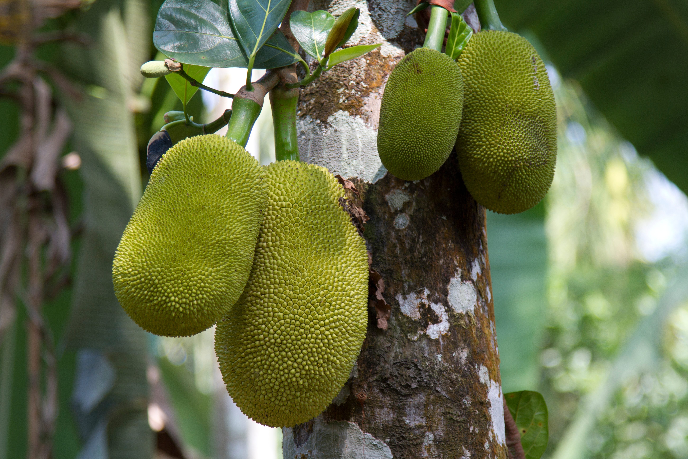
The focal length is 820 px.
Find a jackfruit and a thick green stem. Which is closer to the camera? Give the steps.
Jackfruit: at (296, 303), depth ≈ 106.4 cm
Thick green stem: at (285, 123), depth ≈ 123.0 cm
Compare the depths: 106.4 < 123.0
Answer: jackfruit
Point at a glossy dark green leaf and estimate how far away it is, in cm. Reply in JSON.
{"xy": [349, 54], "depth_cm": 116.8}
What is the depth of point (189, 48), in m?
1.172
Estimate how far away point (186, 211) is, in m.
1.052
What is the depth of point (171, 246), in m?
1.024
